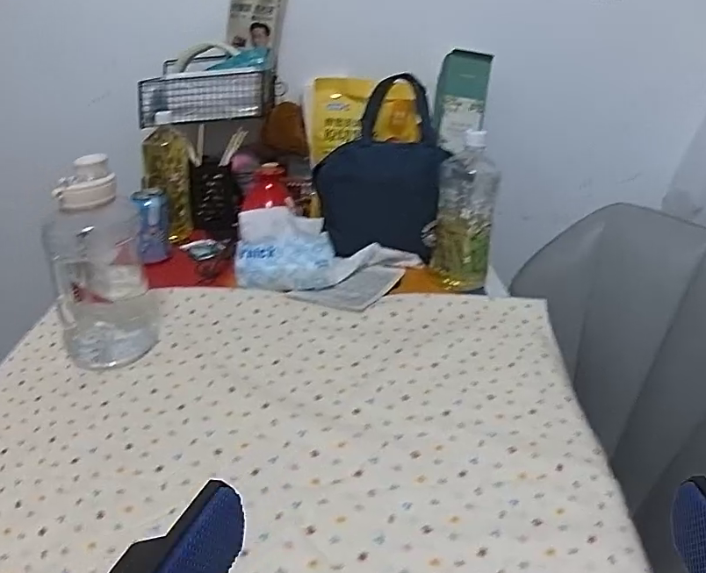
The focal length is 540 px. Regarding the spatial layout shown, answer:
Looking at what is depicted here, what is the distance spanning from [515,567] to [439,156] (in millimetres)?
614

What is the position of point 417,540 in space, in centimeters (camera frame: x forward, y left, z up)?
(36.9, -4.3, -18.8)

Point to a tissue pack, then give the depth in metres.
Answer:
[280,263], 0.734 metres

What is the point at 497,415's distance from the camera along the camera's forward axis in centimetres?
50.9

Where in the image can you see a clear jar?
(100,281)

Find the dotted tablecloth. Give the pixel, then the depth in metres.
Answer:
[298, 474], 0.436 metres

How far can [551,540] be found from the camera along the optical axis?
0.361m

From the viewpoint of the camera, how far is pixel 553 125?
1.092 meters

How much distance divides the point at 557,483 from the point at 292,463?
9.04 inches

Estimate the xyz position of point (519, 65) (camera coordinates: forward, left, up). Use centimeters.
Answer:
(104.4, -33.4, 47.9)

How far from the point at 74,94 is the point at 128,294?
779mm

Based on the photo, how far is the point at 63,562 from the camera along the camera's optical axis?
0.331m

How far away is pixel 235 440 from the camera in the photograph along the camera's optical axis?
1.548 ft

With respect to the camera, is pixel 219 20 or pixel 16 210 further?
pixel 16 210

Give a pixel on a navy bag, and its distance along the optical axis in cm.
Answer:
(381, 193), 81.1 cm

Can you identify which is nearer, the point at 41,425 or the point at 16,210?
the point at 41,425

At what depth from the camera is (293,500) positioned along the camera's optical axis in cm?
40.5

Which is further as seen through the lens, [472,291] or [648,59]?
[648,59]

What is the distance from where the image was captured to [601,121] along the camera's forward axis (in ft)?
3.556

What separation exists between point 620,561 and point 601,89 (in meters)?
1.031

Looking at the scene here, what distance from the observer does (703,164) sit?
3.526ft
